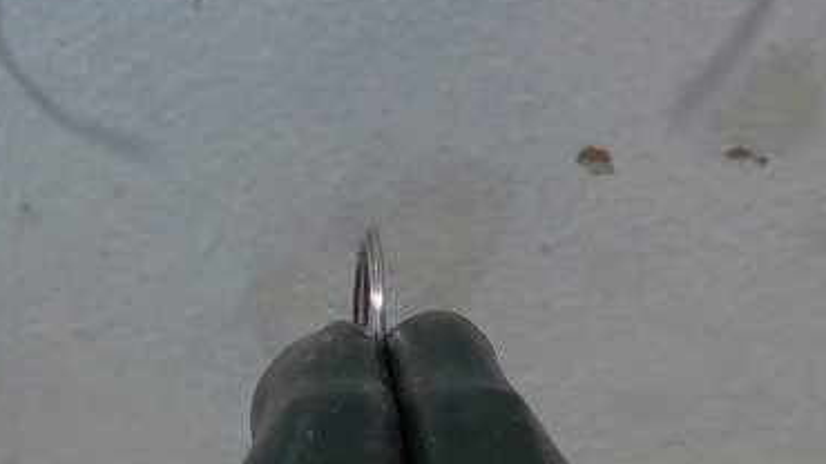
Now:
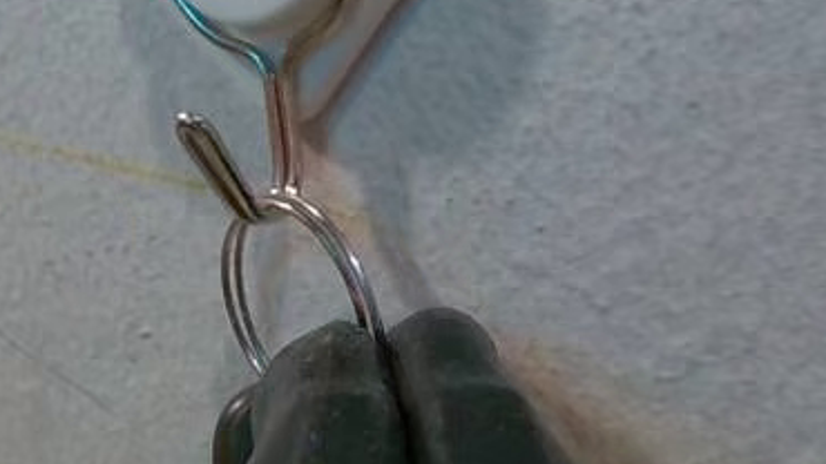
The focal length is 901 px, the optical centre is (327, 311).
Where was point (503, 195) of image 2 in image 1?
[44, 6]
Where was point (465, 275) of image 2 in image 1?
[31, 45]
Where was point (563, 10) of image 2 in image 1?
out of view
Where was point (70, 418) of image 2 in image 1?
out of view
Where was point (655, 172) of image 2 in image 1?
out of view
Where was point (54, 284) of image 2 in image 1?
out of view
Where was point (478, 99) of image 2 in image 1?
out of view
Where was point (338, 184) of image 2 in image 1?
out of view
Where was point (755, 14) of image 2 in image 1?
out of view
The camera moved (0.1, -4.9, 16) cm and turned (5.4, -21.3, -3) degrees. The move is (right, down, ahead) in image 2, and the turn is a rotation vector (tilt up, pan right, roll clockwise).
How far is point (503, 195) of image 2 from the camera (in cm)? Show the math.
Same point in image 1: (44, 6)
Lens distortion: small
With the camera's turn undone = (44, 6) rotated by (-5.4, 21.3, 3) degrees = (404, 104)
Parallax in x = 404 - 503 = -99 px
Pixels from centre = 404 - 327 = 77 px
Depth = (focal length * move right - pixels from centre * move ahead) / parallax = (901 * 0.1 - 77 * 16) / (-99) = (90.1 - 1232) / (-99) = -1141.9 / (-99) = 11.5 cm
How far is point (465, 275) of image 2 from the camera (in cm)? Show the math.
Same point in image 1: (31, 45)
Lens distortion: small
With the camera's turn undone = (31, 45) rotated by (-5.4, 21.3, 3) degrees = (390, 140)
Parallax in y = 140 - 275 = -135 px
Pixels from centre = 140 - 311 = -171 px
Depth = (focal length * move down - pixels from centre * move ahead) / parallax = (901 * (-4.9) - (-171) * 16) / (-135) = (-4414.9 - (-2736)) / (-135) = -1678.9 / (-135) = 12.4 cm
